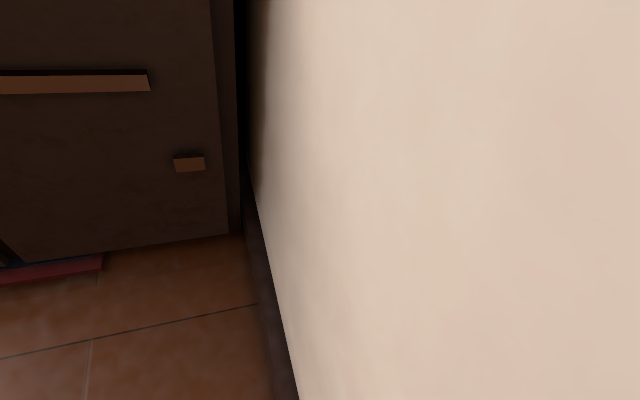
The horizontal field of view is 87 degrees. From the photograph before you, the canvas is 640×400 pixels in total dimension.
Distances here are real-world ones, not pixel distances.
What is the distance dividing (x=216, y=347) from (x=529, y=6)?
91.0 cm

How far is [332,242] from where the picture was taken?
1.239 ft

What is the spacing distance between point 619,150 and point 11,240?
3.461 ft

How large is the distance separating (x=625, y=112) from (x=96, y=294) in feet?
3.498

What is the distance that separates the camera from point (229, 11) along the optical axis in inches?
22.23

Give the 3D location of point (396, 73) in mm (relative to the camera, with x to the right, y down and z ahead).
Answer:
(49, -81, 214)

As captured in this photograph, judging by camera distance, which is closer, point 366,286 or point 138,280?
point 366,286

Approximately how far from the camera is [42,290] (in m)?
0.863

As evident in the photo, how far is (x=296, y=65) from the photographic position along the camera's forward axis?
427 mm

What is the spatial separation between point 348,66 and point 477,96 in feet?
0.493

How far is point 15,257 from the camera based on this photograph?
87.7 centimetres

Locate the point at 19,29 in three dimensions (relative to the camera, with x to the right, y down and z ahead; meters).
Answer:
(-0.422, -0.239, 0.471)

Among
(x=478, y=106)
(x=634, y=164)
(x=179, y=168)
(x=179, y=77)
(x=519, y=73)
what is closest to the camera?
(x=634, y=164)

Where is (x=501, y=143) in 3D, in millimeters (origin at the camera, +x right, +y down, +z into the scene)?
(78, -24, 145)

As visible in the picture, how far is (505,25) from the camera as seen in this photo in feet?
0.445

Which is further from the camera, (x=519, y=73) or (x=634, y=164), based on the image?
(x=519, y=73)

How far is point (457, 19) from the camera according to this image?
0.524ft

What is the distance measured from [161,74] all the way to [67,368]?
700 mm

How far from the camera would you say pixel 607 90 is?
10.5cm

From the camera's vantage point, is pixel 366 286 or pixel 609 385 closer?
pixel 609 385

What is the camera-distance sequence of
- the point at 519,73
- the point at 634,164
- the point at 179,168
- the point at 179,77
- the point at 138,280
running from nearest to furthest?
the point at 634,164 < the point at 519,73 < the point at 179,77 < the point at 179,168 < the point at 138,280

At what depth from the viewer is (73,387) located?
747 millimetres

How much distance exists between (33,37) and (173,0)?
0.674 ft
